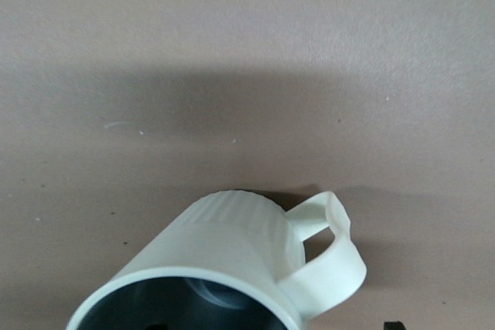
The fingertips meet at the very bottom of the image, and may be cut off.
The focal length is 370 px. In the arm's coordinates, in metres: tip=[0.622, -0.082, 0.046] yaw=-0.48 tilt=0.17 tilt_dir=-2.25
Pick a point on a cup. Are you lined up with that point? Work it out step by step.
Cup: at (225, 276)
Going straight down, the gripper lands at: (285, 268)
Offset right in the picture ≈ -0.013 m
Offset up in the picture ≈ 0.046 m (measured parallel to the ground, though from here the point appears below the landing spot)
Picture right, in the arm's axes = (cos(yaw), sin(yaw)) = (cos(-0.48), sin(-0.48)) = (0.887, -0.462)
Picture up, in the arm's axes = (-sin(yaw), cos(yaw)) = (0.462, 0.887)
Move = offset right × picture right + offset up × picture up = -0.013 × (0.887, -0.462) + 0.046 × (0.462, 0.887) = (0.010, 0.047) m
Goal = tip + move = (0.622, -0.082) + (0.010, 0.047) = (0.632, -0.035) m
Distance to move = √(0.010² + 0.047²) = 0.048 m
Lined up (within 0.02 m)? 0.048 ≥ 0.02, so no
